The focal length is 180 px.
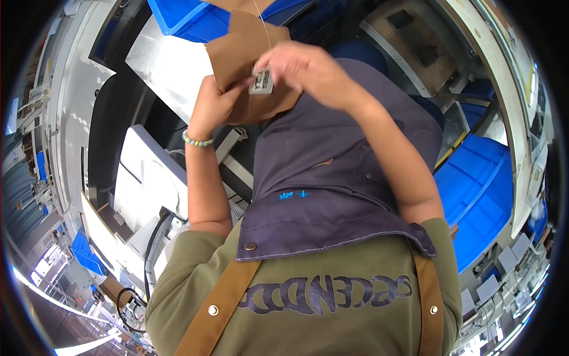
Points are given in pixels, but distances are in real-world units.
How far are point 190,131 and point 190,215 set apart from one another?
0.164m

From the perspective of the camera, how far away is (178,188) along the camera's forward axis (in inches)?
18.07

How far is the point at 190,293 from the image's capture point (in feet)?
0.492

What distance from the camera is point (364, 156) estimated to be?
33.1cm

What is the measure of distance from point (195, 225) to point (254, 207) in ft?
0.554

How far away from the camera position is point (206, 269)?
0.175 meters

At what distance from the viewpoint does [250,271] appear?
0.162m

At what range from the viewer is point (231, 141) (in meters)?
0.957

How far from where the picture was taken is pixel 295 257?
0.574 feet

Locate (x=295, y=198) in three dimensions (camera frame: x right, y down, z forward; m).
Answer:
(0.017, 0.016, 0.218)

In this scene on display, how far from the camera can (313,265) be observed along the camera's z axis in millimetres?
175

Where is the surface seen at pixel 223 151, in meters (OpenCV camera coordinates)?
(-0.321, -0.189, 0.974)

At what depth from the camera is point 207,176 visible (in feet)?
0.967

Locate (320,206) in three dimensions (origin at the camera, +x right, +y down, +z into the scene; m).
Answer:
(0.047, 0.025, 0.213)

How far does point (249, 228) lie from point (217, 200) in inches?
6.24
